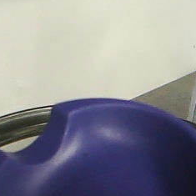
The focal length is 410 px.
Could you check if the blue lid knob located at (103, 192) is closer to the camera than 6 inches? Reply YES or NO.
YES
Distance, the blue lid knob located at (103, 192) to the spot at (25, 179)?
0.7 inches
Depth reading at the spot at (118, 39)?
26.6 inches
